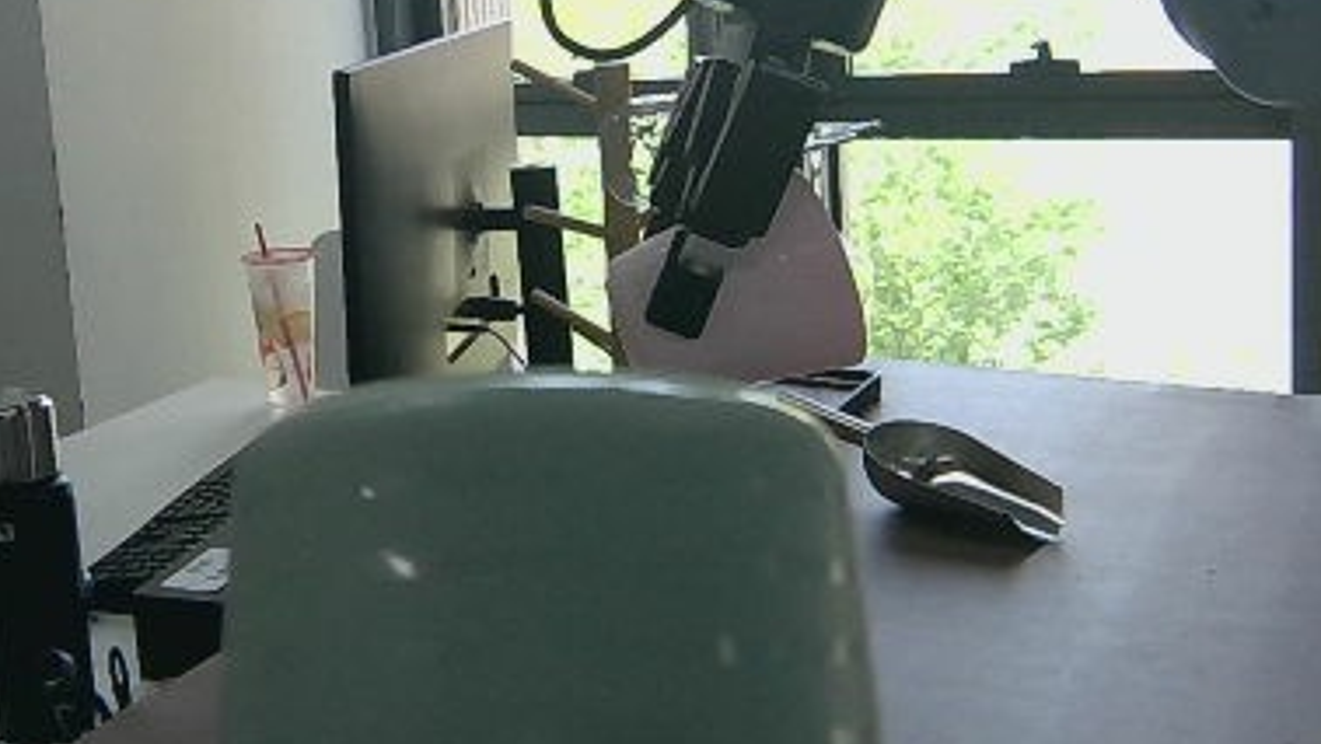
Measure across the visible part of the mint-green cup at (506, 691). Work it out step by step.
Actual size ~ 5.1 cm
Endpoints: (225, 691), (871, 691)
Apparent size = 871 - 225 = 646 px
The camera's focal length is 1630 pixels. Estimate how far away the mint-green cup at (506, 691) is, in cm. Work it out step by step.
Distance from the camera = focal length * actual size / apparent size = 1630 * 5.1 / 646 = 12.9 cm
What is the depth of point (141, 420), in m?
1.905
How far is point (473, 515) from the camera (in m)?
0.125
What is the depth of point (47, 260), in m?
2.623
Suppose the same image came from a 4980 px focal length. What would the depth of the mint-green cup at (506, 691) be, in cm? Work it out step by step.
Distance from the camera = focal length * actual size / apparent size = 4980 * 5.1 / 646 = 39.3 cm
